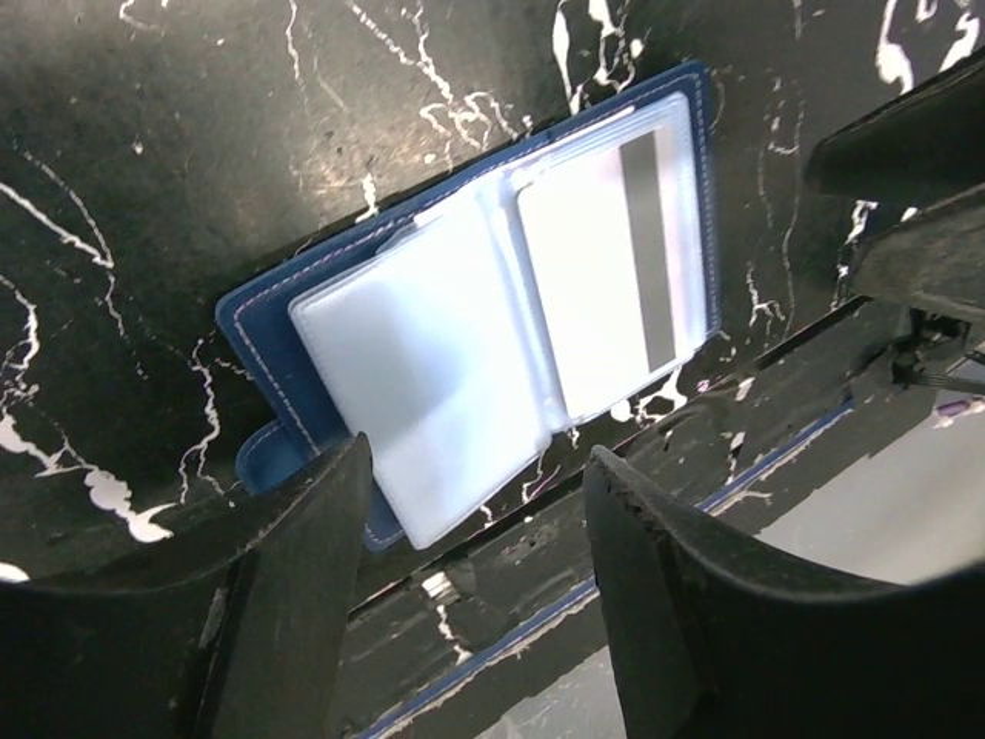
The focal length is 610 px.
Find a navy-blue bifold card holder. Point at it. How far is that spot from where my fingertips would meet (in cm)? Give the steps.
Where the fingertips would meet: at (474, 450), depth ≈ 14.9 cm
Navy-blue bifold card holder: at (480, 319), depth ≈ 17.3 cm
Forward = object depth − fingertip depth = 17.3 − 14.9 = 2.4 cm
Right of the fingertips ≈ 0.2 cm
Down from the fingertips ≈ -3.4 cm
Distance = √(forward² + right² + down²) = √(2.4² + 0.2² + (-3.4)²) = 4.2 cm
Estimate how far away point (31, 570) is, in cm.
15.5
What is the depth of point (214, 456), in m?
0.166
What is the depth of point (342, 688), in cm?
23.8
